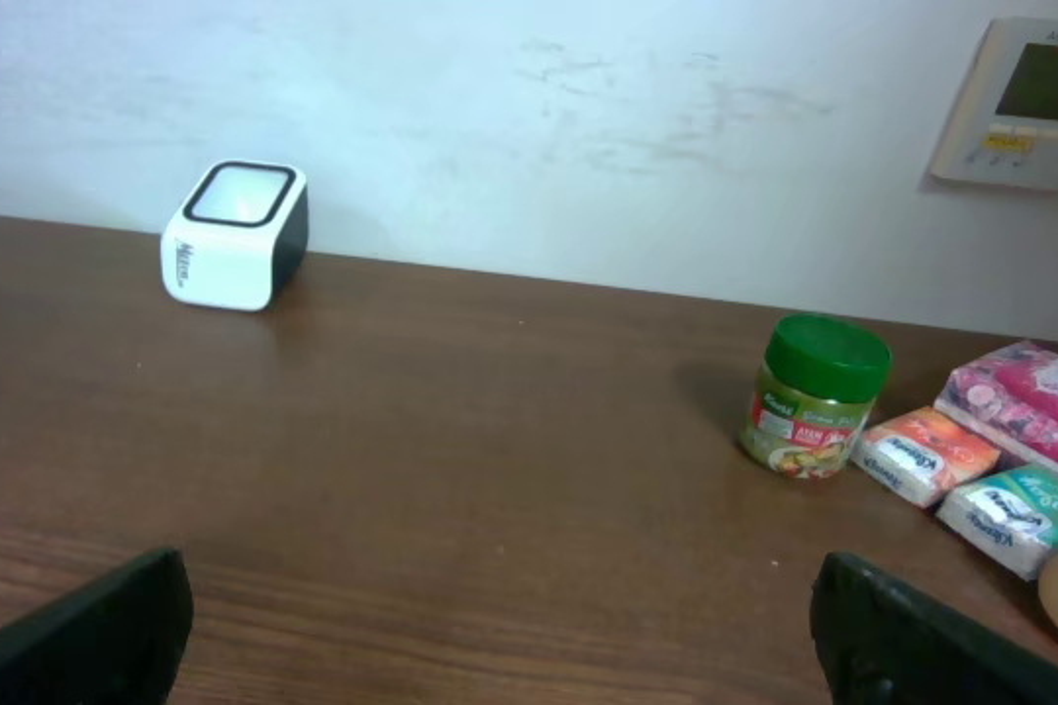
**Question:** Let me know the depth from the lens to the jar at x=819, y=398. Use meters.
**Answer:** 0.360 meters.

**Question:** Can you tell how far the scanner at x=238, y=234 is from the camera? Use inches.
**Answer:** 19.3 inches.

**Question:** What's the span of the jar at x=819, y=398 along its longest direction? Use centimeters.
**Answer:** 9.9 centimeters.

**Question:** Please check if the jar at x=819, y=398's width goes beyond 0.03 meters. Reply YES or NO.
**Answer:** YES.

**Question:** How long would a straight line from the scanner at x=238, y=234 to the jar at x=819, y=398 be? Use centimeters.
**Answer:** 42.2 centimeters.

